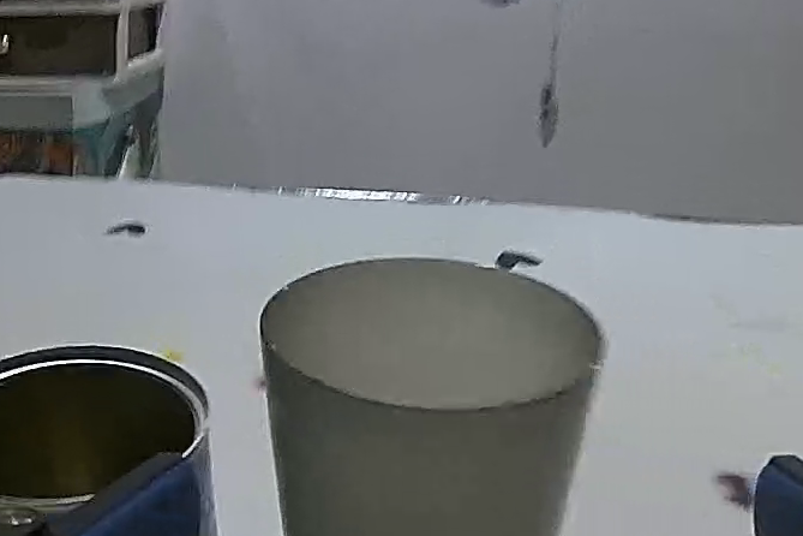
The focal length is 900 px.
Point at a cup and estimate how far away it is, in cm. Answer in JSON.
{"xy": [455, 428], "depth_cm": 17.5}
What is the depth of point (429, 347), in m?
0.20
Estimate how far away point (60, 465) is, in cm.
23.0
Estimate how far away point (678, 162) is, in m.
1.27
